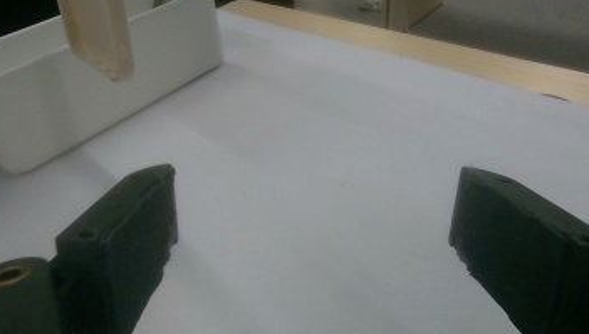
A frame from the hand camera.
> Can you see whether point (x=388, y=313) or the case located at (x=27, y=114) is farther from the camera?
The case located at (x=27, y=114)
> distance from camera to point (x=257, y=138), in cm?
Around 34.1 centimeters
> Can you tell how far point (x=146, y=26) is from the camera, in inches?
Around 14.0 inches
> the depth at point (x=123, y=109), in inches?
Around 14.8 inches
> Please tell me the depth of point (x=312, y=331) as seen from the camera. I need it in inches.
Around 8.3 inches
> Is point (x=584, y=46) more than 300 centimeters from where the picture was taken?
Nope
